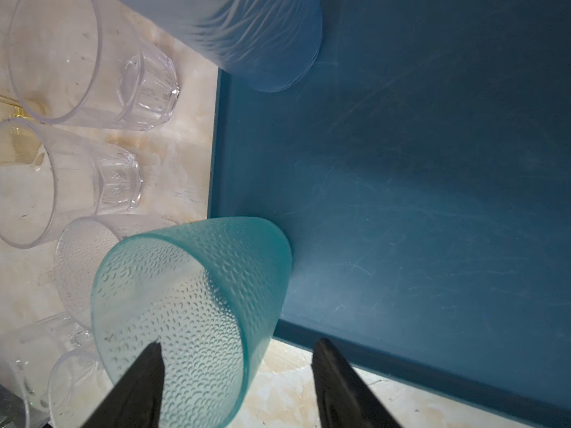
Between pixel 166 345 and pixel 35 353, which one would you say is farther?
pixel 35 353

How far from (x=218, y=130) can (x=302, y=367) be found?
0.607 ft

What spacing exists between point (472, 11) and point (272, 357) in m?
0.251

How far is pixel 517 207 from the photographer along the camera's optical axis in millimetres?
177

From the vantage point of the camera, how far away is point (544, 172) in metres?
0.174

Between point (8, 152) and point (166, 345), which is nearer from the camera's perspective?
point (166, 345)

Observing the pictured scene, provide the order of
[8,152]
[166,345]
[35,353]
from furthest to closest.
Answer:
1. [35,353]
2. [8,152]
3. [166,345]

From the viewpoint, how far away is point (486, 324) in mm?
187

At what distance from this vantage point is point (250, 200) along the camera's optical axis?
0.685 feet

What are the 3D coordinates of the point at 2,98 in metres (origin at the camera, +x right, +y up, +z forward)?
(-0.271, 0.103, 0.211)

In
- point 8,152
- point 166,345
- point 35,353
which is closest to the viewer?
point 166,345

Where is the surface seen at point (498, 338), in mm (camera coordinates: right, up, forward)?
(123, -69, 187)

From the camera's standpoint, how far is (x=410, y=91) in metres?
0.181

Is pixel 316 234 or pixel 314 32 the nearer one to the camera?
pixel 314 32

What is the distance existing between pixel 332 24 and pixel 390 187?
108 millimetres

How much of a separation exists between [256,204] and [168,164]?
9.0 cm

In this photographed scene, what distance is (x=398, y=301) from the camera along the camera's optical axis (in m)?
0.196

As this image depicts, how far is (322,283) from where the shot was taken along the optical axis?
8.05 inches

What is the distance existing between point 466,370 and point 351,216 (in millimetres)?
111

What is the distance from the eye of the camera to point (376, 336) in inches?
7.94

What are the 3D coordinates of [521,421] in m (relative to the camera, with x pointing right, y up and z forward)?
(0.131, -0.110, 0.184)

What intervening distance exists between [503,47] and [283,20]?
0.419 ft

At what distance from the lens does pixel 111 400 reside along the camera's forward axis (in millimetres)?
61
